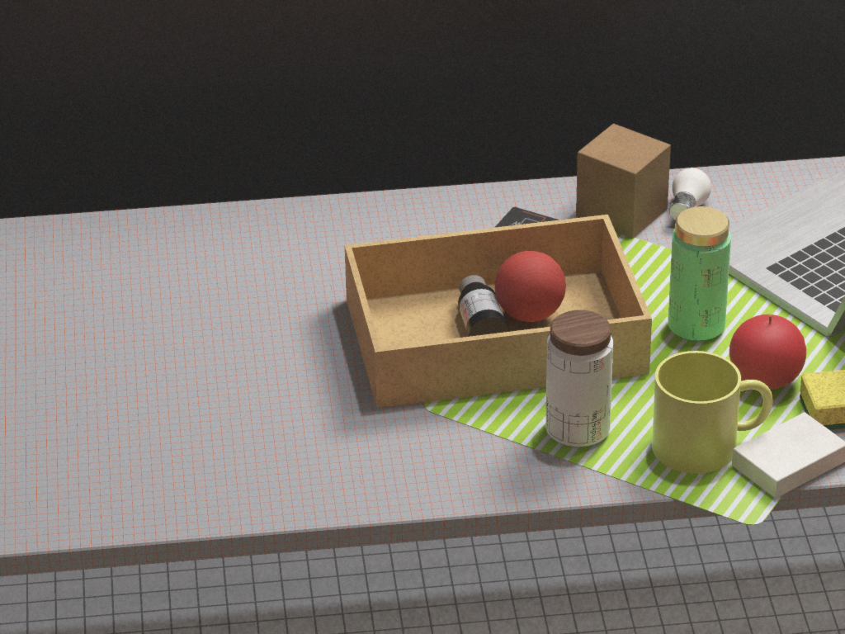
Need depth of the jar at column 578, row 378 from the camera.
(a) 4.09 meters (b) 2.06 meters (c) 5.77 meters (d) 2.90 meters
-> d
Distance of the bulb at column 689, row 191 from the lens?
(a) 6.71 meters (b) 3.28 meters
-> b
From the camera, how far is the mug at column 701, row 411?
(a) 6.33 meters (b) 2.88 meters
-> b
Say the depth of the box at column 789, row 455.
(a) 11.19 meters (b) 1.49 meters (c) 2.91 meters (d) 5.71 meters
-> c
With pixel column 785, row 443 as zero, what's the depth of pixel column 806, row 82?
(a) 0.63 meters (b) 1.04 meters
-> a
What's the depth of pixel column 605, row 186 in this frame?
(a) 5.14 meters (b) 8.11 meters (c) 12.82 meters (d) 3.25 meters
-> d
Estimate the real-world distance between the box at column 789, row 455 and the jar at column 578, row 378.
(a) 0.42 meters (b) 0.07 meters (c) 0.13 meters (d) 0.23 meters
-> d
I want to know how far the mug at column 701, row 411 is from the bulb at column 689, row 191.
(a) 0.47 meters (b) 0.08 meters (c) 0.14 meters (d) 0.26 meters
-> a
